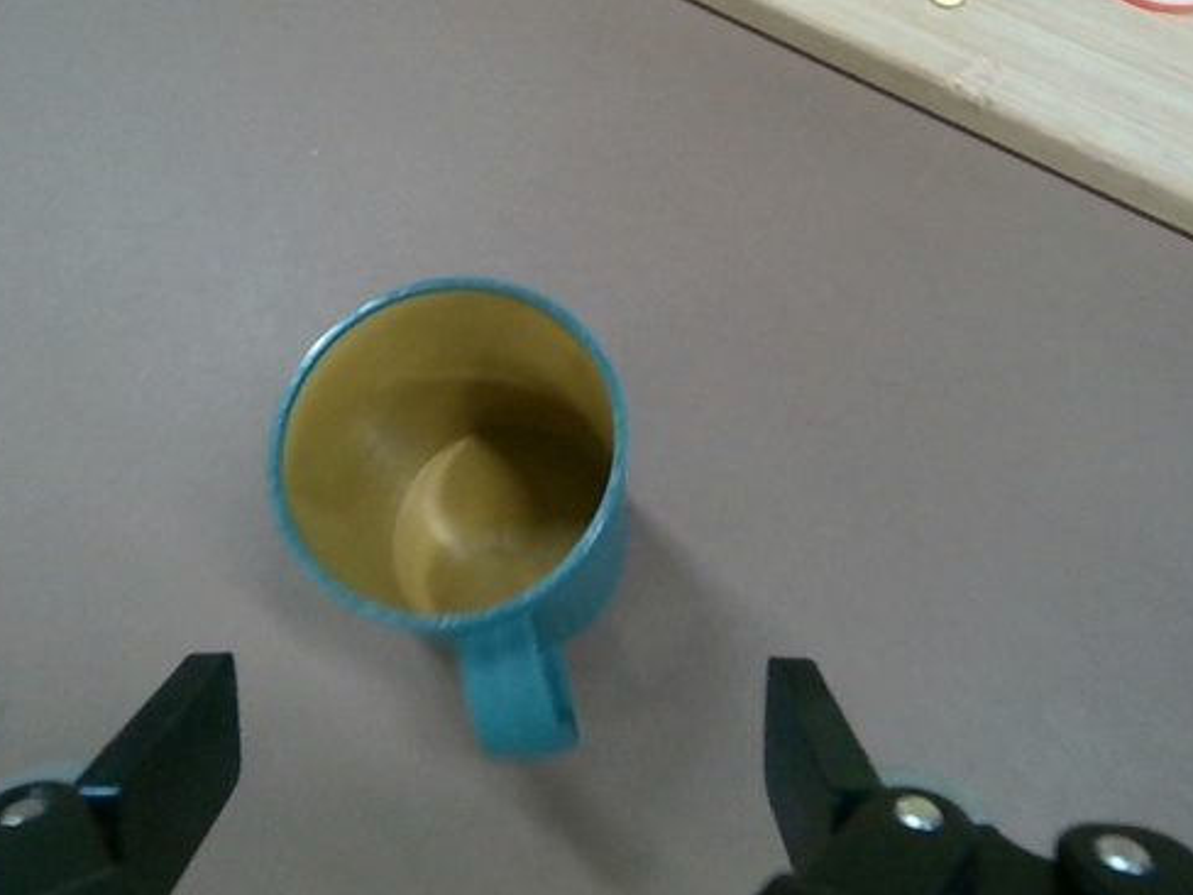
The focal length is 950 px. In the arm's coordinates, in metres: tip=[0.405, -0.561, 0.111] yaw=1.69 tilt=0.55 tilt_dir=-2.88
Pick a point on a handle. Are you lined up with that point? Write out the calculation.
Handle: pixel (512, 671)
Where the gripper would land: (532, 735)
Offset right in the image ≈ -0.004 m
Offset up in the image ≈ 0.013 m
Image right, in the arm's axes = (cos(yaw), sin(yaw)) = (cos(1.69), sin(1.69)) = (-0.119, 0.993)
Image up, in the arm's axes = (-sin(yaw), cos(yaw)) = (-0.993, -0.119)
Move = offset right × image right + offset up × image up = -0.004 × (-0.119, 0.993) + 0.013 × (-0.993, -0.119) = (-0.012, -0.006) m
Target = tip + move = (0.405, -0.561) + (-0.012, -0.006) = (0.393, -0.567) m
Distance to move = √((-0.012)² + (-0.006)²) = 0.013 m
Lined up (within 0.02 m)? 0.013 < 0.02, so yes
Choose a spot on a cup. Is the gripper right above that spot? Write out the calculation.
Cup: pixel (451, 426)
Where the gripper would land: (532, 735)
Offset right in the image ≈ -0.034 m
Offset up in the image ≈ 0.097 m
Image right, in the arm's axes = (cos(yaw), sin(yaw)) = (cos(1.69), sin(1.69)) = (-0.119, 0.993)
Image up, in the arm's axes = (-sin(yaw), cos(yaw)) = (-0.993, -0.119)
Move = offset right × image right + offset up × image up = -0.034 × (-0.119, 0.993) + 0.097 × (-0.993, -0.119) = (-0.092, -0.045) m
Target = tip + move = (0.405, -0.561) + (-0.092, -0.045) = (0.313, -0.606) m
Distance to move = √((-0.092)² + (-0.045)²) = 0.102 m
Lined up (within 0.02 m)? 0.102 ≥ 0.02, so no
